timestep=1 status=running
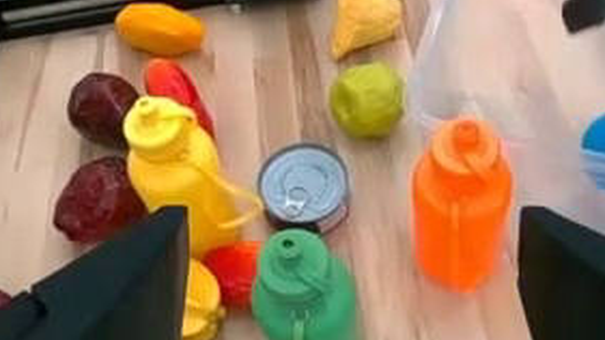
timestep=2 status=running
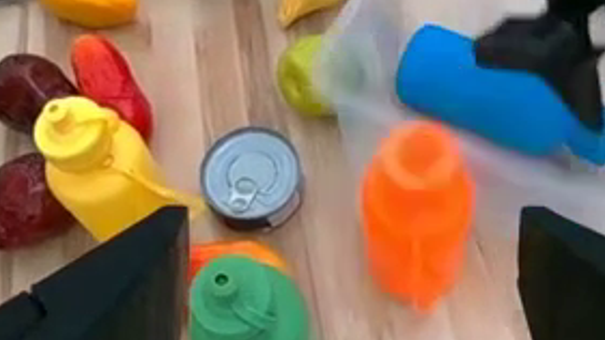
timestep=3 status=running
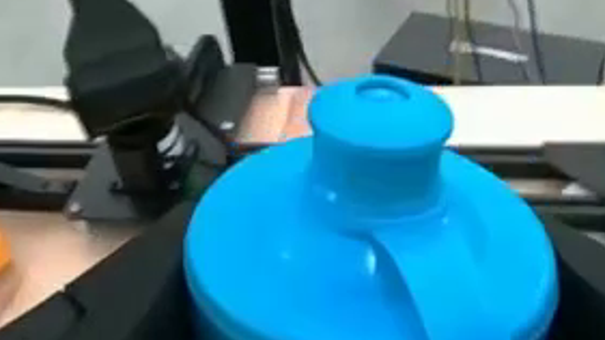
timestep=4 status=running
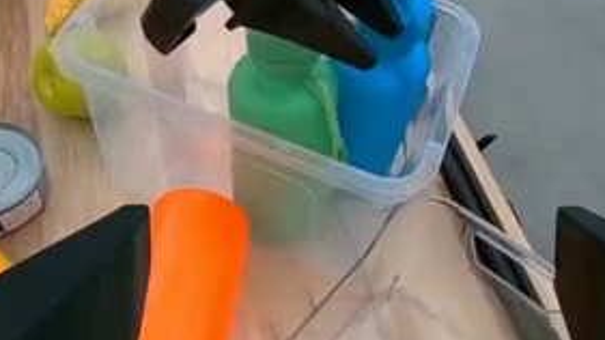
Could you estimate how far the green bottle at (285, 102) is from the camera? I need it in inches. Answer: 17.1
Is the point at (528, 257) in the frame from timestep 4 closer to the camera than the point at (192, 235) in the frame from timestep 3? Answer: nope
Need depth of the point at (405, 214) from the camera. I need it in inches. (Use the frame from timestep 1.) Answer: 26.0
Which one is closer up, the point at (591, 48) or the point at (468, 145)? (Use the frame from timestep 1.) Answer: point at (468, 145)
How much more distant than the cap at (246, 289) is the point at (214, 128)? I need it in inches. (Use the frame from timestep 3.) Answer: 20.9
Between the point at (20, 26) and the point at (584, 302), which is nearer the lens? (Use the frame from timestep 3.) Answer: point at (584, 302)
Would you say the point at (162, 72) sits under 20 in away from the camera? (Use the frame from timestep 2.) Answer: nope
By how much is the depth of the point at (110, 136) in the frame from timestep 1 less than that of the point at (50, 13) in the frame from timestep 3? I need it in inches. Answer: 73.0
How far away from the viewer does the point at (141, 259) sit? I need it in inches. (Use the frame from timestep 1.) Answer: 3.3
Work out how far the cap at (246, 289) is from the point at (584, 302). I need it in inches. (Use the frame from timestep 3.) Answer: 1.5
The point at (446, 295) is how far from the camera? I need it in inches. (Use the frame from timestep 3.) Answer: 2.8
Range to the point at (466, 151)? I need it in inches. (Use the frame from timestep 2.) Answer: 17.7
